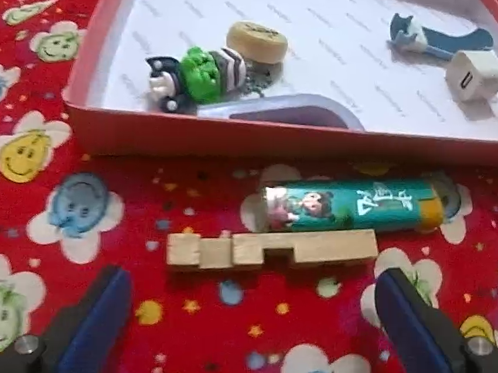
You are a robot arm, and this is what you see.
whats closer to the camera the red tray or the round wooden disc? The red tray
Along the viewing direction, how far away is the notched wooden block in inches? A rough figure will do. 5 in
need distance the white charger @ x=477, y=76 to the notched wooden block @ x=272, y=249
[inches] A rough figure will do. 6 in
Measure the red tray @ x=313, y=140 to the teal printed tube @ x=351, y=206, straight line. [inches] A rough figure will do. 1 in
